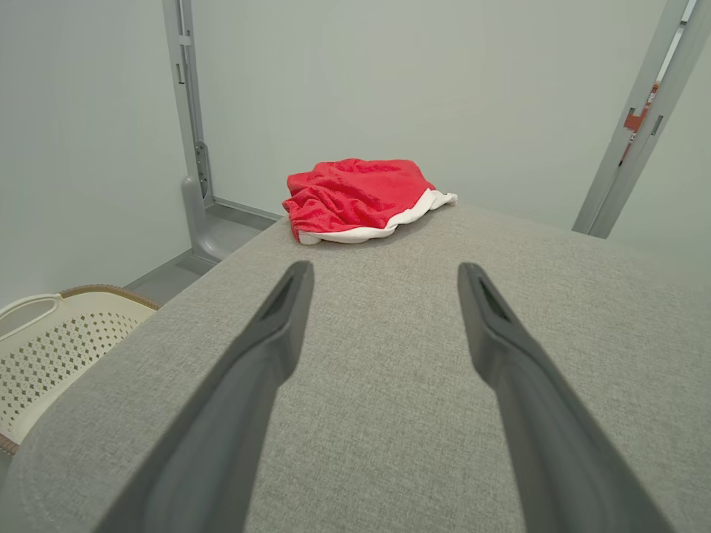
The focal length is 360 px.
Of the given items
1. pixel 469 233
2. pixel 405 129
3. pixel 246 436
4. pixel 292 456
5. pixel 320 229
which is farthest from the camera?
pixel 405 129

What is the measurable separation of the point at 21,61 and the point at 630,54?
90.5 centimetres

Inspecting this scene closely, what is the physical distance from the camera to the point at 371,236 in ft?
1.207

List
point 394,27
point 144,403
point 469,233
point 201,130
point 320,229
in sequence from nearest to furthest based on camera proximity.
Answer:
point 144,403 → point 320,229 → point 469,233 → point 394,27 → point 201,130

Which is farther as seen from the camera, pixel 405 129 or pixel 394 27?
pixel 405 129

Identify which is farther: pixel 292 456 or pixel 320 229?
pixel 320 229

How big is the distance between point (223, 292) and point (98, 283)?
1.571ft

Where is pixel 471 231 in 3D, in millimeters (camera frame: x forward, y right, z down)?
(418, 136, -42)

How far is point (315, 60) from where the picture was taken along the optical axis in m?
0.779

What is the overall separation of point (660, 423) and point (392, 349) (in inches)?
7.06

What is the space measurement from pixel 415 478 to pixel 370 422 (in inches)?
1.53

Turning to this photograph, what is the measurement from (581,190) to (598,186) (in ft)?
0.101

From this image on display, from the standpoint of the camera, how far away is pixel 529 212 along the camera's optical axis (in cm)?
75.6

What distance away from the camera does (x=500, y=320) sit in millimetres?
81

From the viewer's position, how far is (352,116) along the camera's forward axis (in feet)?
2.654

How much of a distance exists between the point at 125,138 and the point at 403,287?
0.569m

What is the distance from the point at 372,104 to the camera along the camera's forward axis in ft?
2.559

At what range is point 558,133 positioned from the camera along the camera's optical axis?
26.27 inches

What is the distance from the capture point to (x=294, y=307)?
8.9 cm

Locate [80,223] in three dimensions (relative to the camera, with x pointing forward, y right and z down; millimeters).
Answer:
(589, -442, -69)

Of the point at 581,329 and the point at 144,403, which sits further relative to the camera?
the point at 581,329

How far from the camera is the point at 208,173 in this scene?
1044 mm

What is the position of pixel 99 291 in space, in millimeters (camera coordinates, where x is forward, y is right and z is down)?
(602, -417, 40)
